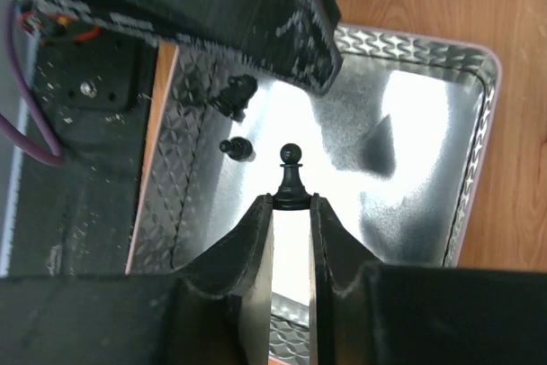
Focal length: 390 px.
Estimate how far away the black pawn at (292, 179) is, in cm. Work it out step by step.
Physical size: about 2.5 cm
Opposite edges: (292, 143), (292, 210)
Size in pixels = 210 - 143 = 67 px
Distance = focal length * physical size / size in pixels = 390 * 2.5 / 67 = 14.6 cm
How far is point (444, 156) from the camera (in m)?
0.22
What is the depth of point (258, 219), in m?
0.12
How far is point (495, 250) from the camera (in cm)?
21.0
